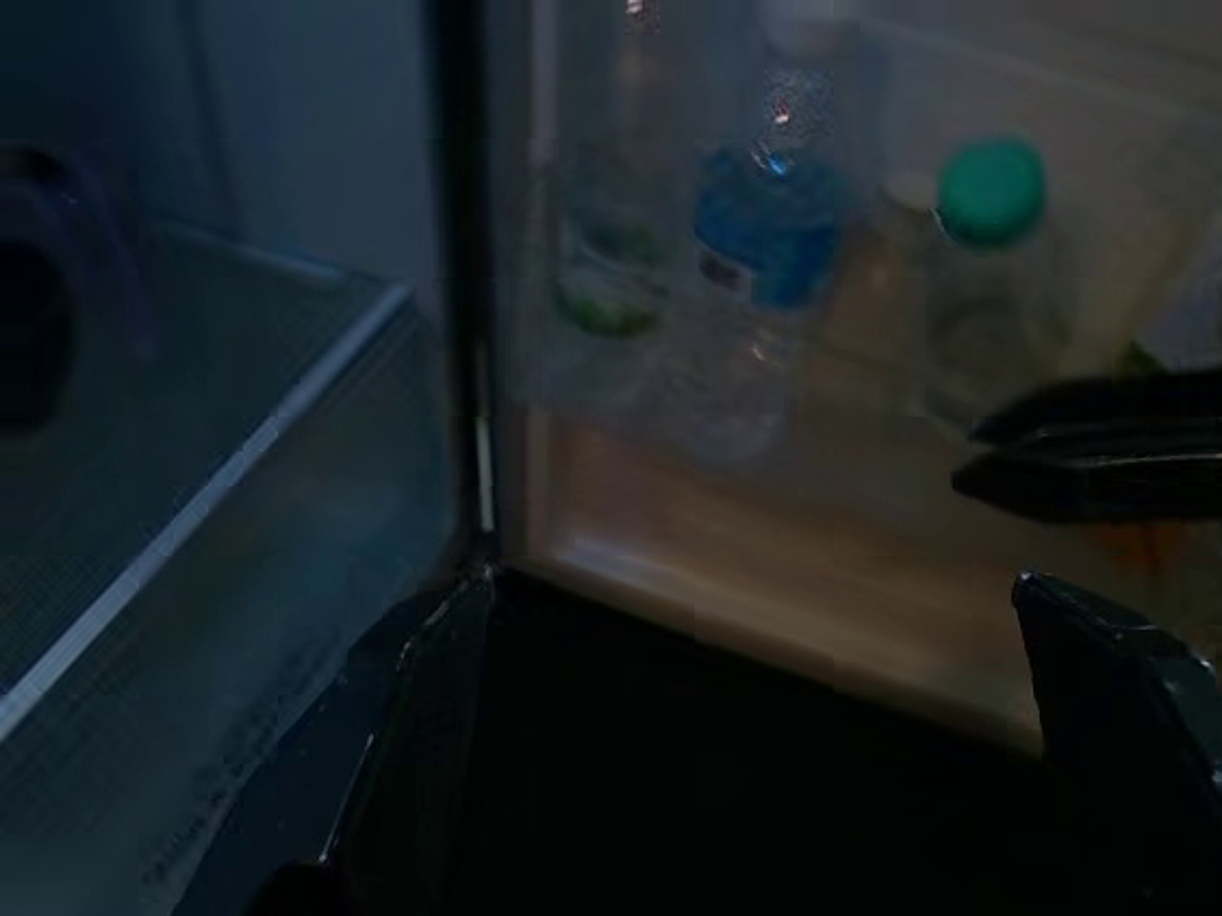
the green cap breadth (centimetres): 3.0
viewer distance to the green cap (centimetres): 26.3
